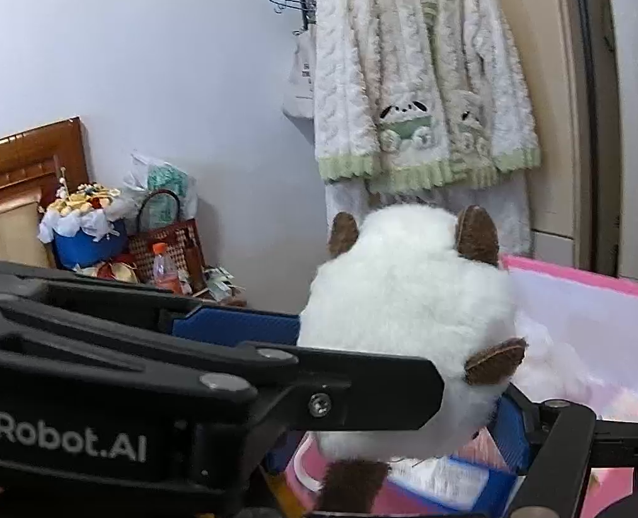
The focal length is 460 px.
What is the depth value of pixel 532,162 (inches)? ~40 in
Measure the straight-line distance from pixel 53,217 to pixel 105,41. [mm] ~553 mm
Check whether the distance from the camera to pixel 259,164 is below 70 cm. no
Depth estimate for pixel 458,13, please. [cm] ~97 cm
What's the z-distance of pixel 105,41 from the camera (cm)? ~119 cm
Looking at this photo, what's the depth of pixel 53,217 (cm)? ~105 cm
